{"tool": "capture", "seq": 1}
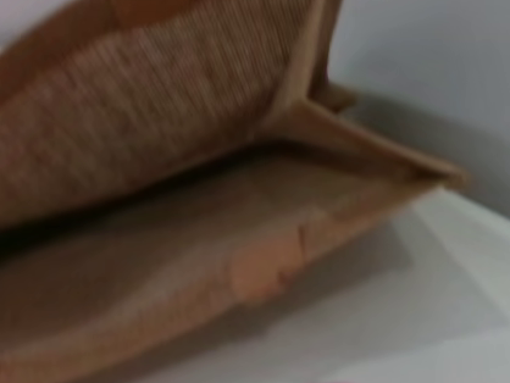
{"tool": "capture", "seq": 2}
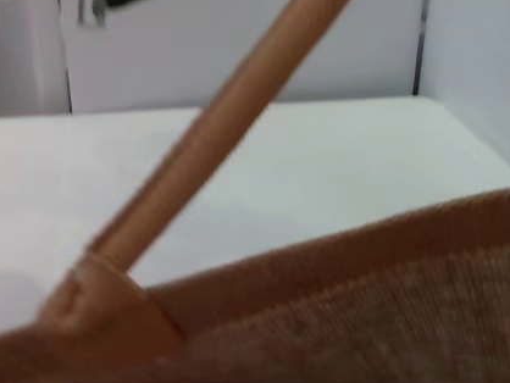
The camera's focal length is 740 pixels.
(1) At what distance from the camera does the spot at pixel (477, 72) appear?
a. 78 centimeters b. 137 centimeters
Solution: a
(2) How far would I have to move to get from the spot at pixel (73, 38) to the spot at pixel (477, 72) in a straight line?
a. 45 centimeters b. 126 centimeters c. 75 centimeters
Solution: a
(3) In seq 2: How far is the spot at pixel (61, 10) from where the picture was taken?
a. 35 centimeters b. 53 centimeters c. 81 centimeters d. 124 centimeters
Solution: c
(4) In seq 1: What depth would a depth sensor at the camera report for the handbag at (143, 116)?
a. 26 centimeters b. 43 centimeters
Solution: b
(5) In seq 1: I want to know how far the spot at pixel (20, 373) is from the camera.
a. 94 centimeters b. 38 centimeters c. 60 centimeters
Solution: b
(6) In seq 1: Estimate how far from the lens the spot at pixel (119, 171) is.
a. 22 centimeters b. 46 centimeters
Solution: b
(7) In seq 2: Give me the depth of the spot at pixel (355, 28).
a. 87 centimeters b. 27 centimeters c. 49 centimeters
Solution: a
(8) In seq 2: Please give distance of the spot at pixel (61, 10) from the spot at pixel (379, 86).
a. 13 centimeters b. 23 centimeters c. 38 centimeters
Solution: c
